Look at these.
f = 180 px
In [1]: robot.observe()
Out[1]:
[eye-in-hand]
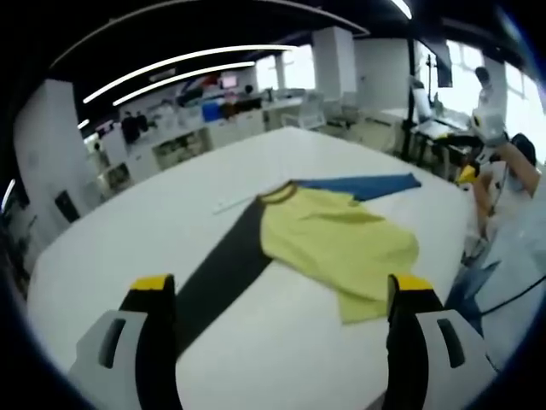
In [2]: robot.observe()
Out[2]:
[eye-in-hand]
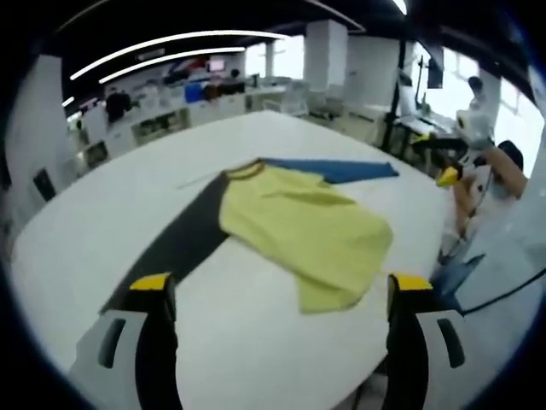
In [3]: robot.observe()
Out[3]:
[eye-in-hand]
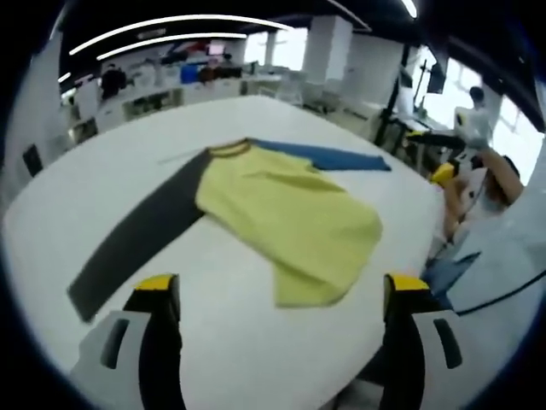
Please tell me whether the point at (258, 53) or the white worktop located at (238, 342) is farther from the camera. point at (258, 53)
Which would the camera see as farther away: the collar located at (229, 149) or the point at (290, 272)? collar located at (229, 149)
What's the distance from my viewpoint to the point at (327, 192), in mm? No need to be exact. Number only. 359
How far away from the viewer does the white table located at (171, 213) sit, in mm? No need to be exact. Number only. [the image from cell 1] 524
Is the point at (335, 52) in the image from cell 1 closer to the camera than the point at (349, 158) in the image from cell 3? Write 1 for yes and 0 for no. 0
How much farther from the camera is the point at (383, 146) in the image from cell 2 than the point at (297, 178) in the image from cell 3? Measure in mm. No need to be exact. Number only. 452
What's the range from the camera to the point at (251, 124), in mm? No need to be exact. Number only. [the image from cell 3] 621
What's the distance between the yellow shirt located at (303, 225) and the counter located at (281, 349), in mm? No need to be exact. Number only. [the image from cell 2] 225
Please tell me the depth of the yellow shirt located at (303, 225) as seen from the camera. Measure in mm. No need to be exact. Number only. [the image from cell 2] 342
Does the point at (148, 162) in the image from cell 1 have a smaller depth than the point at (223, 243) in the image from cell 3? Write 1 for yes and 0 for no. 0
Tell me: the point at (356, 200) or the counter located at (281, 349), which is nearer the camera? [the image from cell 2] counter located at (281, 349)
